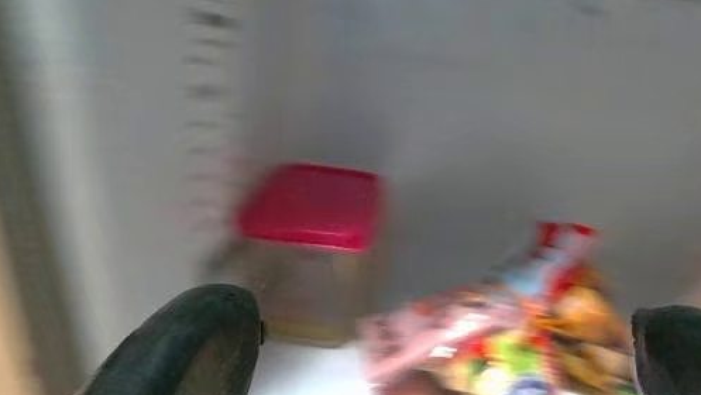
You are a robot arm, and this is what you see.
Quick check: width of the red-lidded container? 58 millimeters
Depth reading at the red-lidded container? 277 millimeters
